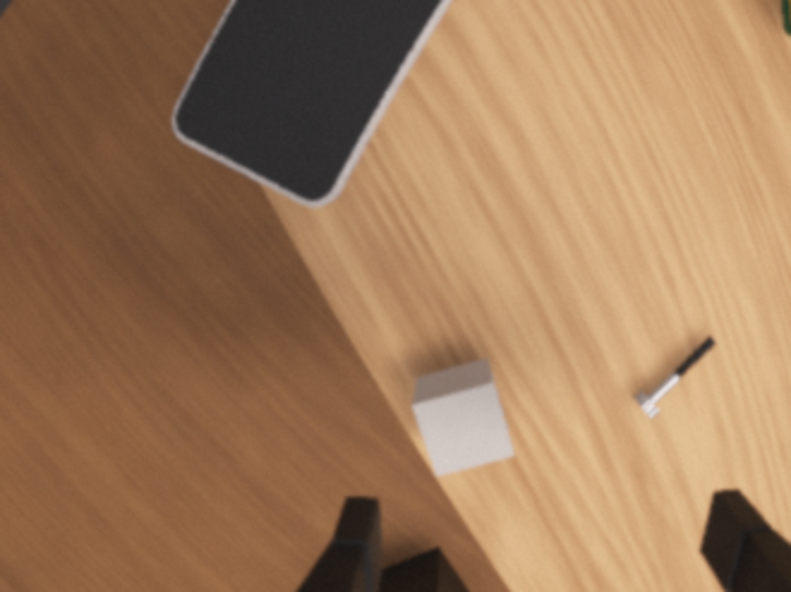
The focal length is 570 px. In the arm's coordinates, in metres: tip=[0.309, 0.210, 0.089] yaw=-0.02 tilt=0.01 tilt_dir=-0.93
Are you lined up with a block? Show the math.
Block: pixel (461, 418)
Spot straight below the gripper: (513, 398)
Gap right in the image ≈ -0.021 m
Gap up in the image ≈ 0.005 m (as if seen from straight overhead; perspective puts the point's pixel below the landing spot)
Image right, in the arm's axes = (cos(yaw), sin(yaw)) = (cos(-0.02), sin(-0.02)) = (1.000, -0.020)
Image up, in the arm's axes = (-sin(yaw), cos(yaw)) = (0.020, 1.000)
Move = gap right · image right + gap up · image up = -0.021 · (1.000, -0.020) + 0.005 · (0.020, 1.000) = (-0.021, 0.005) m
Goal = tip + move = (0.309, 0.210) + (-0.021, 0.005) = (0.288, 0.215) m
Length of the move = √((-0.021)² + 0.005²) = 0.022 m
Lined up (within 0.02 m)? 0.022 ≥ 0.02, so no
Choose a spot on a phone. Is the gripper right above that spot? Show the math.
Phone: pixel (334, 27)
Spot straight below the gripper: (513, 398)
Gap right in the image ≈ -0.066 m
Gap up in the image ≈ 0.137 m
Image right, in the arm's axes = (cos(yaw), sin(yaw)) = (cos(-0.02), sin(-0.02)) = (1.000, -0.020)
Image up, in the arm's axes = (-sin(yaw), cos(yaw)) = (0.020, 1.000)
Move = gap right · image right + gap up · image up = -0.066 · (1.000, -0.020) + 0.137 · (0.020, 1.000) = (-0.063, 0.138) m
Goal = tip + move = (0.309, 0.210) + (-0.063, 0.138) = (0.246, 0.348) m
Length of the move = √((-0.063)² + 0.138²) = 0.152 m
Lined up (within 0.02 m)? 0.152 ≥ 0.02, so no
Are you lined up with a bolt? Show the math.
Bolt: pixel (672, 377)
Spot straight below the gripper: (513, 398)
Gap right in the image ≈ 0.060 m
Gap up in the image ≈ 0.011 m
Image right, in the arm's axes = (cos(yaw), sin(yaw)) = (cos(-0.02), sin(-0.02)) = (1.000, -0.020)
Image up, in the arm's axes = (-sin(yaw), cos(yaw)) = (0.020, 1.000)
Move = gap right · image right + gap up · image up = 0.060 · (1.000, -0.020) + 0.011 · (0.020, 1.000) = (0.060, 0.010) m
Goal = tip + move = (0.309, 0.210) + (0.060, 0.010) = (0.369, 0.220) m
Length of the move = √(0.060² + 0.010²) = 0.061 m
Lined up (within 0.02 m)? 0.061 ≥ 0.02, so no
